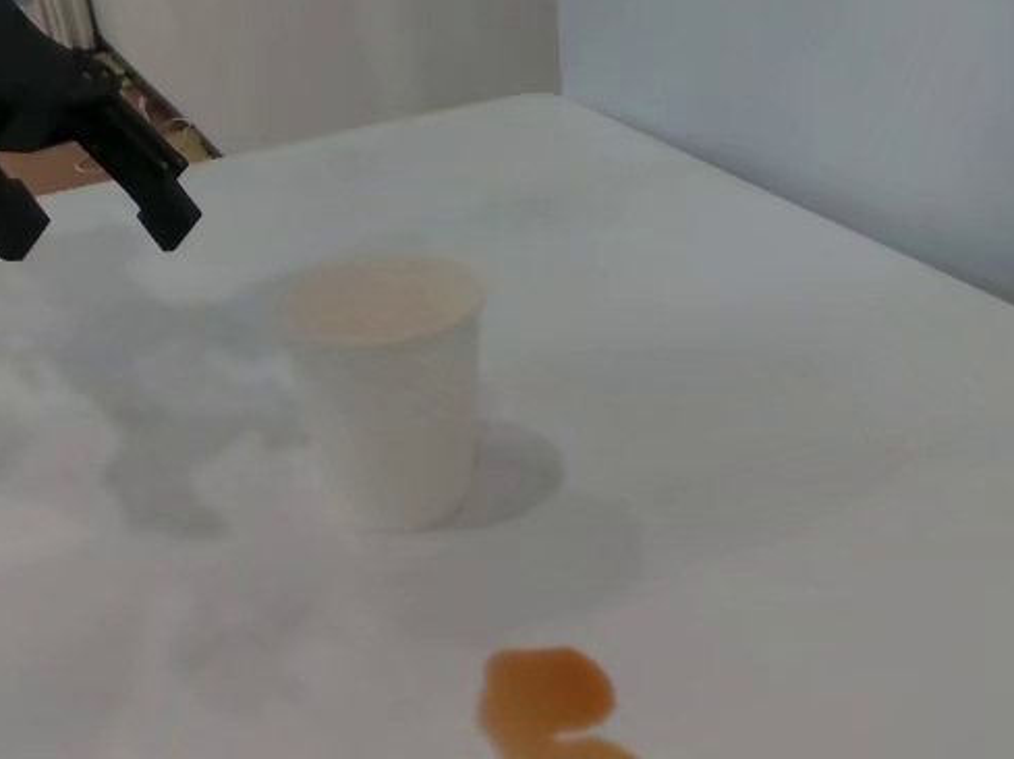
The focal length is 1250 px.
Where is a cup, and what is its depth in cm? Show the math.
Pixel: (386, 388)
Edges: (369, 528), (382, 255)
Size in pixels = √((382 − 369)² + (528 − 255)²) = 273 px
True size ≈ 9.7 cm
Distance from the camera = focal length × true size / size in pixels = 1250 × 9.7 / 273 = 44.4 cm
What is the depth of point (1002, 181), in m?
0.55
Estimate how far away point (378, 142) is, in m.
0.82
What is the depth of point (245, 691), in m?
0.38
